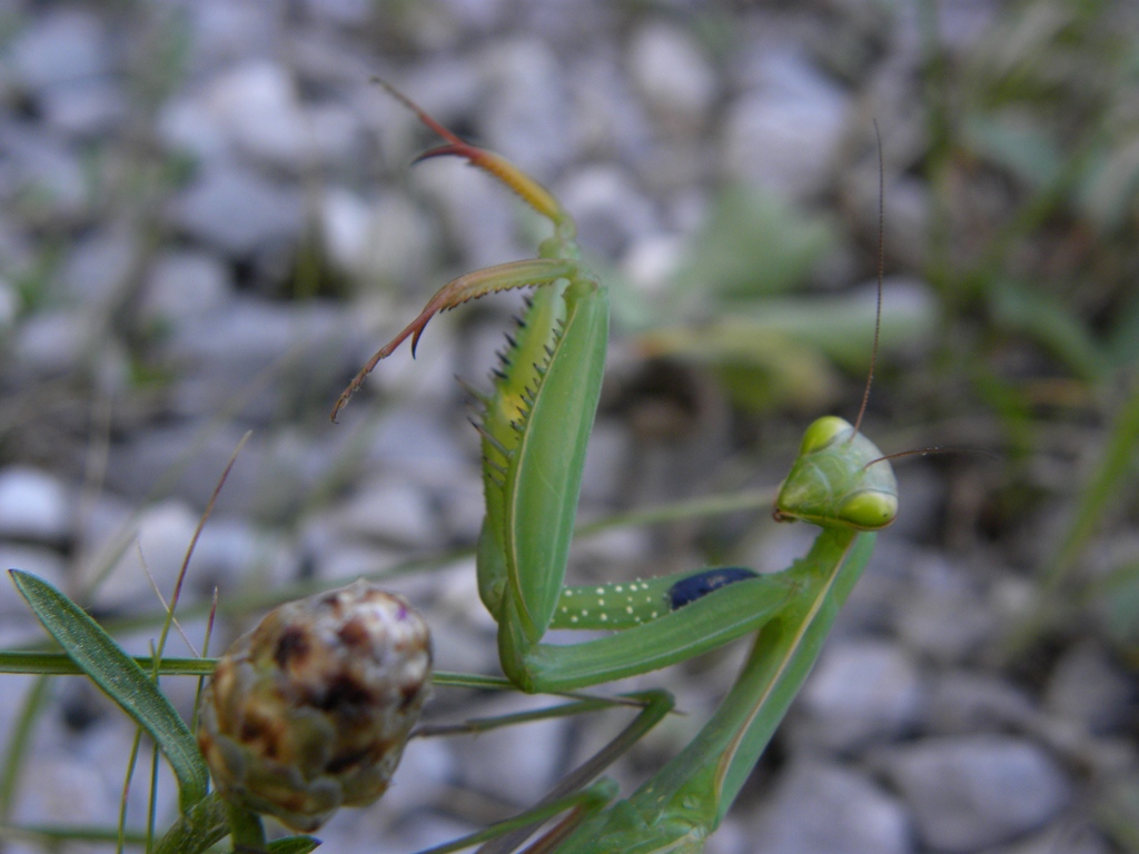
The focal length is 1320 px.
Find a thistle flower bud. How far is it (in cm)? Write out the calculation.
Location: (317, 704)
Opposite edges: (233, 800), (406, 602)
Size in pixels = sqrt((406 - 233)**2 + (800 - 602)**2) = 263 px
True size ~ 1.2 cm
Depth = focal length * true size / size in pixels = 1320 * 1.2 / 263 = 6.0 cm
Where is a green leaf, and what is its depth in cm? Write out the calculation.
Location: (119, 681)
Opposite edges: (16, 569), (207, 786)
Size in pixels = sqrt((207 - 16)**2 + (786 - 569)**2) = 289 px
True size ~ 1.5 cm
Depth = focal length * true size / size in pixels = 1320 * 1.5 / 289 = 6.9 cm
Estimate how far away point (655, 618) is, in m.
0.083
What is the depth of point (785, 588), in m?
0.087
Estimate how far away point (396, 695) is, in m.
0.063
